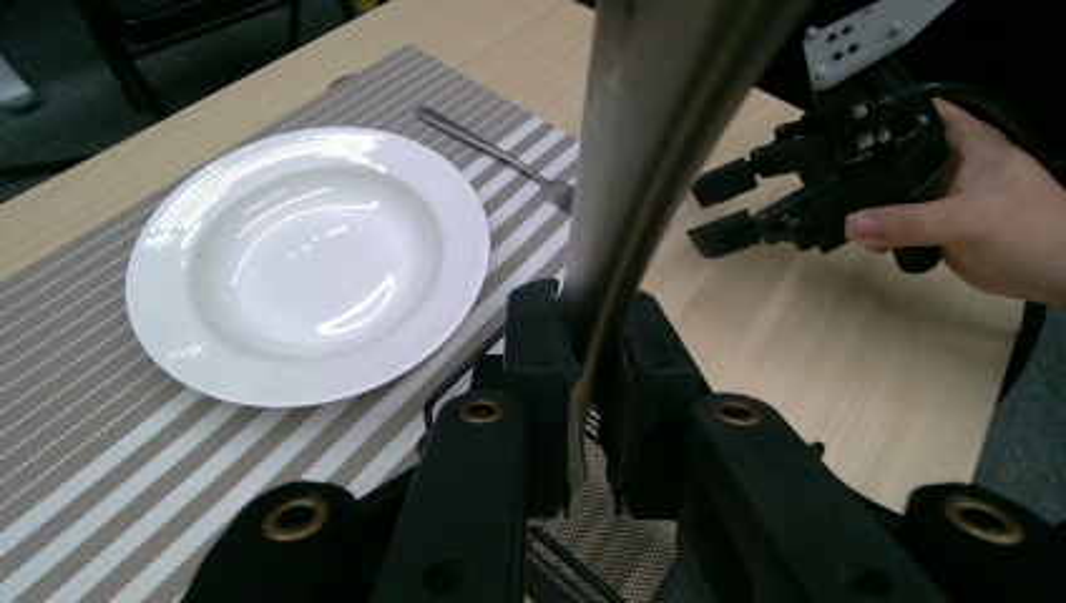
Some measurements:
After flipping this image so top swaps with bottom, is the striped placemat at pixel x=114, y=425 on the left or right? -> Left.
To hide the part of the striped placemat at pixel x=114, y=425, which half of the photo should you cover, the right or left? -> Left.
